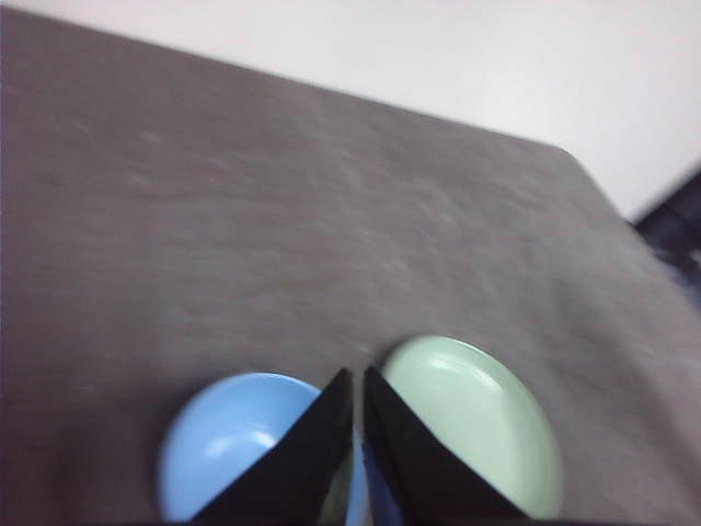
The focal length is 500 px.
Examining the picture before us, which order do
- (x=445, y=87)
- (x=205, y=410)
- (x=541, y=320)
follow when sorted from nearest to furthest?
(x=205, y=410) → (x=541, y=320) → (x=445, y=87)

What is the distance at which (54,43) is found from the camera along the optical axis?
1.867ft

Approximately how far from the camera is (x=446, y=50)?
833 millimetres

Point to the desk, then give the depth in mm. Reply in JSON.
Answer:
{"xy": [275, 219], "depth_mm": 559}

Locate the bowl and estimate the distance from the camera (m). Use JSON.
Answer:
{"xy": [223, 445], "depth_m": 0.364}

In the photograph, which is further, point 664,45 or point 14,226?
point 664,45

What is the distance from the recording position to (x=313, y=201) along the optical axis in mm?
614

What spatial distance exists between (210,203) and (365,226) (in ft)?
0.643

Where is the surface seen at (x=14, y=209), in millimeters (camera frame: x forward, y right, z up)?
(416, -286, 45)

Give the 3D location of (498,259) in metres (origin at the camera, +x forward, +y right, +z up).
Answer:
(0.736, 0.207, 0.007)

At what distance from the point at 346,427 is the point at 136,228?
420mm

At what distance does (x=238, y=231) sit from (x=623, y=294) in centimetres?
68.1

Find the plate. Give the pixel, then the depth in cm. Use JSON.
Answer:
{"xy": [472, 423], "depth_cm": 50.3}

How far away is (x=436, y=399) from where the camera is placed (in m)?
0.500

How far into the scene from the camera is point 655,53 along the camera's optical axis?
101.4 centimetres

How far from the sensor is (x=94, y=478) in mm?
324

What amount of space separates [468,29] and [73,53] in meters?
0.577

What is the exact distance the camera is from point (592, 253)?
2.960 feet

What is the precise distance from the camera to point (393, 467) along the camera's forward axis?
0.259 ft

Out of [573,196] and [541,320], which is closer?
[541,320]
